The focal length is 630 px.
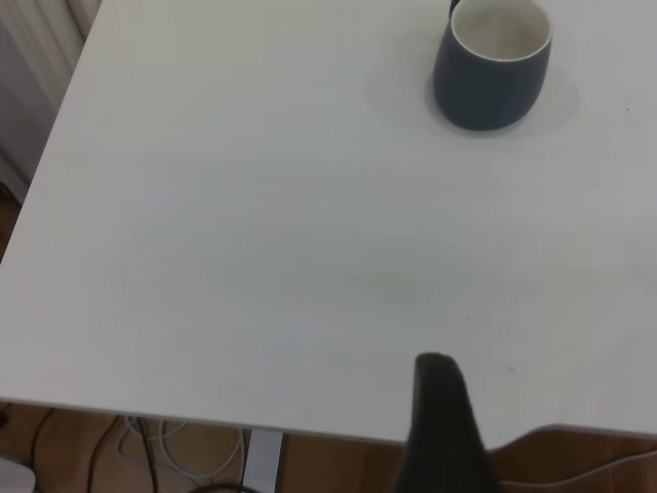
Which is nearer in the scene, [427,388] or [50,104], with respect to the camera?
[427,388]

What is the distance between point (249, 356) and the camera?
0.483 meters

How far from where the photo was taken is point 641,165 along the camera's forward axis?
54.2cm

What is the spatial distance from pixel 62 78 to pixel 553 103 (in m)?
0.618

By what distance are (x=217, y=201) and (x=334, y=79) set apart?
0.165 meters

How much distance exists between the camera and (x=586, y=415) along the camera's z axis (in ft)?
1.492

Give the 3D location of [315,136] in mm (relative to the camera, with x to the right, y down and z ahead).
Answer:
(-18, -107, 569)

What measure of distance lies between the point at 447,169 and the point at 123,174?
0.933 ft

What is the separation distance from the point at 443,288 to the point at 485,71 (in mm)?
171

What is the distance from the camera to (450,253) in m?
0.514

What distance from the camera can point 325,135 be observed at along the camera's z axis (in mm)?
569

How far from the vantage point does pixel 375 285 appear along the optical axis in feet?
1.654

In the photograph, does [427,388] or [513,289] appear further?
[513,289]

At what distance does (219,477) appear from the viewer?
157.5cm

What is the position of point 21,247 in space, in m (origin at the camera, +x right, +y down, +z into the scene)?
(-0.263, -0.006, 0.531)

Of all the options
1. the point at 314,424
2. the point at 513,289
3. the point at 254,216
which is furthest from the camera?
the point at 254,216

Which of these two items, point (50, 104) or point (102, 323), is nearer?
point (102, 323)

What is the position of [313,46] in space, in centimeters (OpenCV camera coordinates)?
(-2.1, -20.2, 61.4)

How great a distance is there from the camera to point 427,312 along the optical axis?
1.616 ft

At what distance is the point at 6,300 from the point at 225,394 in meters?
0.198

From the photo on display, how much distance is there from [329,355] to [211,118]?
25.2 centimetres

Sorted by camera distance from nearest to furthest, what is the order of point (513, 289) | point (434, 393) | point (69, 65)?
point (434, 393) < point (513, 289) < point (69, 65)

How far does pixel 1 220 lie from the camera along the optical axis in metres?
1.516
